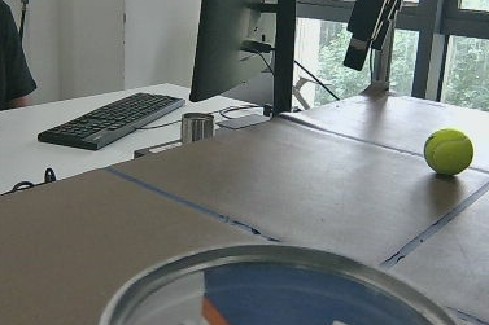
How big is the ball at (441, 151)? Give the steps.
Real size: about 6.3 cm
Opposite edges: (424, 151), (472, 151)
Size in the image = 472 - 424 = 48 px
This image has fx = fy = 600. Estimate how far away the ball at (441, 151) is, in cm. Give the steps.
Distance from the camera = focal length * real size / size in the image = 600 * 6.3 / 48 = 78.8 cm
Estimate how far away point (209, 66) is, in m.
1.086
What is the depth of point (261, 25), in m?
1.327
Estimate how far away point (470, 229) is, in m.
0.682
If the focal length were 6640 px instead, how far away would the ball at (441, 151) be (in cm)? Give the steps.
Distance from the camera = focal length * real size / size in the image = 6640 * 6.3 / 48 = 871.5 cm
